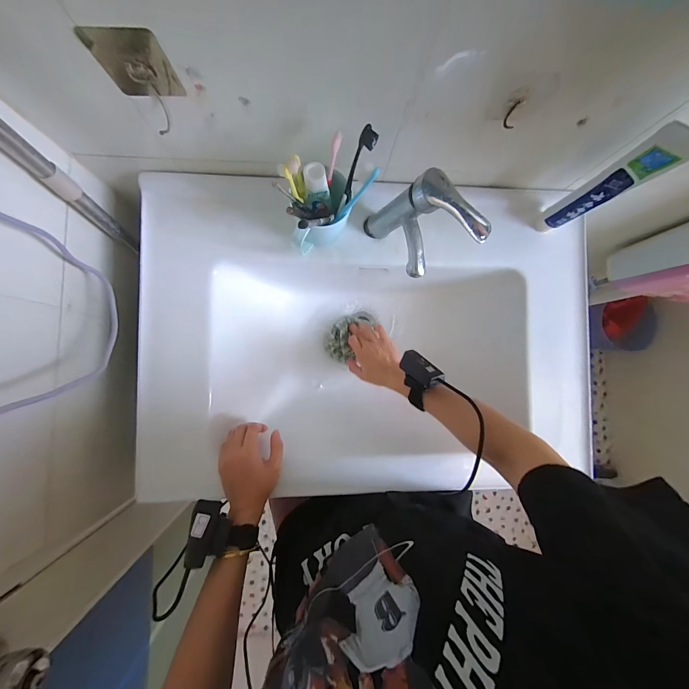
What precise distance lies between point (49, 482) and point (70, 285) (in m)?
0.256

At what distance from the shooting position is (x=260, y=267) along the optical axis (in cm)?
52.9

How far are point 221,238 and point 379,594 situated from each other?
481 millimetres

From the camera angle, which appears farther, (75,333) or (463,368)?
(463,368)

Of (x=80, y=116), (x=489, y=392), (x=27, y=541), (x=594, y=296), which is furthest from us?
(x=594, y=296)

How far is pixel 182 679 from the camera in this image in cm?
29.7

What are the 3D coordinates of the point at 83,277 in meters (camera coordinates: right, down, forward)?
(-0.374, -0.096, 0.443)

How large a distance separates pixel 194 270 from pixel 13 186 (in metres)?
0.203

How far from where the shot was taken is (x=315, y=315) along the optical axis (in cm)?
61.1

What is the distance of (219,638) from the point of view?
1.074 feet

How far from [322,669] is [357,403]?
0.434 meters

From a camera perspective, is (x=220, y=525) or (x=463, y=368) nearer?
(x=220, y=525)

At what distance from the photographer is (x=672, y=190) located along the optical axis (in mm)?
579

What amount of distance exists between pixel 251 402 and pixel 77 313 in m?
0.279

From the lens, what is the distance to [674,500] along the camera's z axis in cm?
26.8

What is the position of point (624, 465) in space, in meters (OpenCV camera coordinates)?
(1.198, 0.517, 1.325)

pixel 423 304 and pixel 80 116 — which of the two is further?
pixel 423 304

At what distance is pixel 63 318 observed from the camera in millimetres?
410

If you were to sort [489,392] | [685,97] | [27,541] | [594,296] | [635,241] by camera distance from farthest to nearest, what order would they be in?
[594,296]
[635,241]
[489,392]
[27,541]
[685,97]

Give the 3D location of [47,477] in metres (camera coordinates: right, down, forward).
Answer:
(-0.372, 0.167, 0.388)

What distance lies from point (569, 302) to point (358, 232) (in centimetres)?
37.1

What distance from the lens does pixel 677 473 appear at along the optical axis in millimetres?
1099

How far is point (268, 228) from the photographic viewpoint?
0.513m
